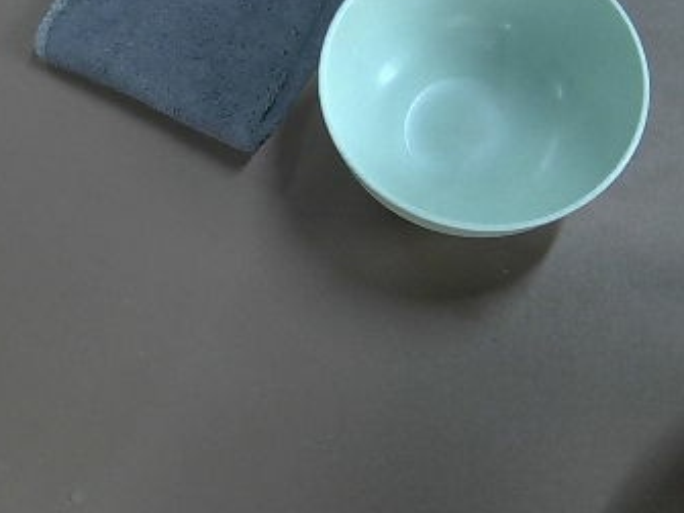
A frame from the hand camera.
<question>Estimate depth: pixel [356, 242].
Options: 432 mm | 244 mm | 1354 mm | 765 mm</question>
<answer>432 mm</answer>
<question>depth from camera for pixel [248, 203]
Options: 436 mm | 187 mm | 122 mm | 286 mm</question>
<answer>436 mm</answer>
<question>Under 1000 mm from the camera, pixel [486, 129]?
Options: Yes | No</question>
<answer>Yes</answer>
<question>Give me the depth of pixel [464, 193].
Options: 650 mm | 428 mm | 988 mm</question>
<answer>428 mm</answer>
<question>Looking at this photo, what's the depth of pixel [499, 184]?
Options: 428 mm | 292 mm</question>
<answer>428 mm</answer>
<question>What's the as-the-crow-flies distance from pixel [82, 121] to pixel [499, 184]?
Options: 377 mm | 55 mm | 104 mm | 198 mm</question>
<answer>198 mm</answer>
